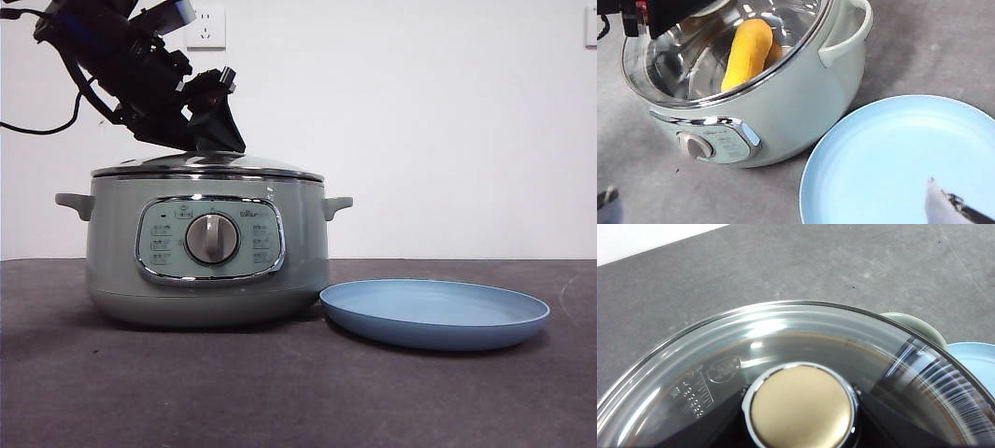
Q1. Lateral offset, tool tip to the corn @ x=746, y=53? Measure in cm.
A1. That's 3.4 cm left.

Q2. Is the plate @ x=917, y=195 less than 60 cm away from the gripper tips or not? Answer yes or no.
A2. yes

Q3. Looking down the gripper's axis, how far ahead of the tips is the corn @ x=746, y=53? Measure in cm.
A3. Around 36.4 cm forward.

